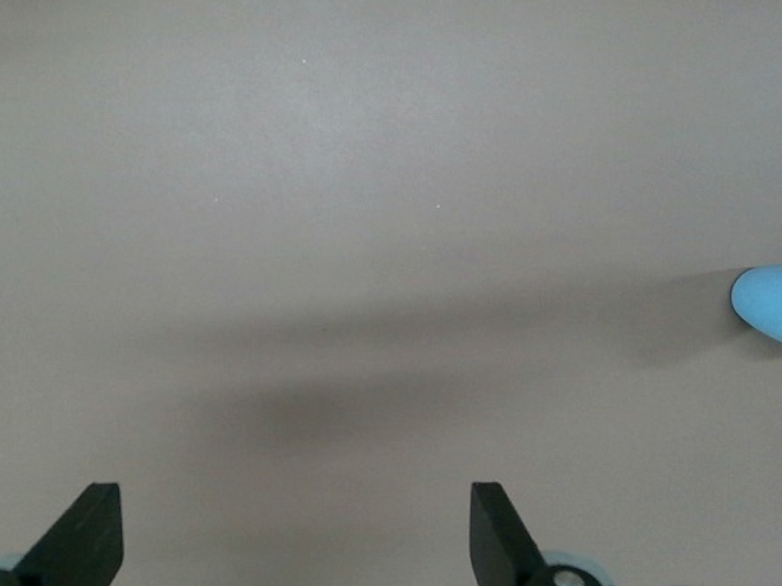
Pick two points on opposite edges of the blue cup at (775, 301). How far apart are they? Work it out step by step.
Actual size ≈ 6.5 cm
Edges: (775, 266), (775, 339)
Size in pixels = 339 − 266 = 73 px
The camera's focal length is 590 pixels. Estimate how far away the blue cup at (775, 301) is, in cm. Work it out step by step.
Distance = focal length × actual size / size in pixels = 590 × 6.5 / 73 = 52.5 cm
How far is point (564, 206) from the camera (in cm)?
54.6
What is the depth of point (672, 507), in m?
0.593
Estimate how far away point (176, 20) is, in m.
0.522
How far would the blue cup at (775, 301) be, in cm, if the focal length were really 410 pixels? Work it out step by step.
Distance = focal length × actual size / size in pixels = 410 × 6.5 / 73 = 36.5 cm
